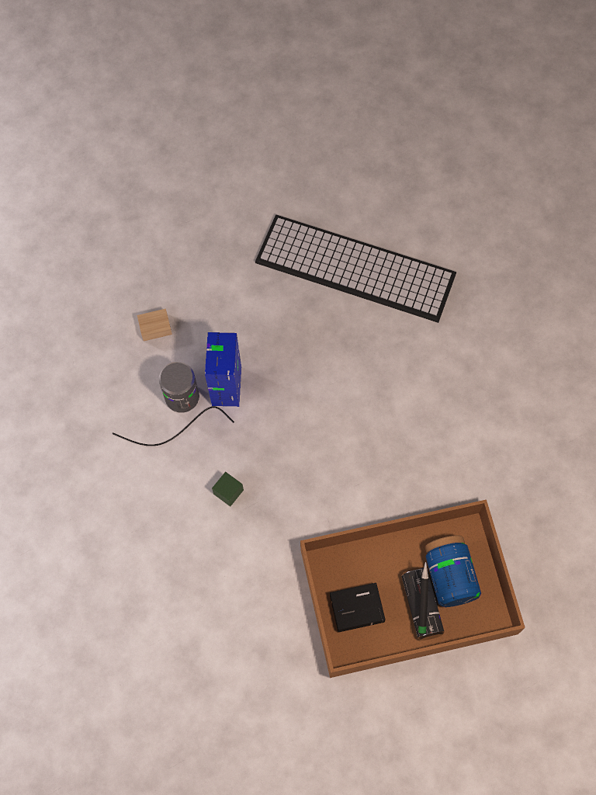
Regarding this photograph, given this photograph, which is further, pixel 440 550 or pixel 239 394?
pixel 239 394

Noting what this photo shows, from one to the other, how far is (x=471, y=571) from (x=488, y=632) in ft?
0.435

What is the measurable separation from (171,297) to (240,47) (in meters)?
0.709

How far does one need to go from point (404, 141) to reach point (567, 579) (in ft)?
3.574

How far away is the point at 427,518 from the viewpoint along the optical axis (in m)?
2.130

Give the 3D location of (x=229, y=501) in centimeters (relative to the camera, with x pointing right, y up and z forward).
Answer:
(-14.0, -21.2, 216.6)

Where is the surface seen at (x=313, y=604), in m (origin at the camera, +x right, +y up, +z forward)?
(0.030, -0.412, 2.121)

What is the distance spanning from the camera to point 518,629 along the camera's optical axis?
6.645 feet

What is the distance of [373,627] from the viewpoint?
2.100m

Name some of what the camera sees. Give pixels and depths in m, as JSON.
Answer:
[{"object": "keyboard", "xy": [356, 268], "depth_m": 2.386}, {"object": "block", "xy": [227, 488], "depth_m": 2.167}]

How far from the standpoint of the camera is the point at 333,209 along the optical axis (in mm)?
2464

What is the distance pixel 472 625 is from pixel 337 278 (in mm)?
808

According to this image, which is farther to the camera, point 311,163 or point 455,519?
point 311,163

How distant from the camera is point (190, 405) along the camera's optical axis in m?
2.254

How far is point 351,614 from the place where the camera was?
207.9cm

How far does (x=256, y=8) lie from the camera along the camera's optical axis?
268.7 centimetres

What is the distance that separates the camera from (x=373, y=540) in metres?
2.166

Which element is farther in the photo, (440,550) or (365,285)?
(365,285)
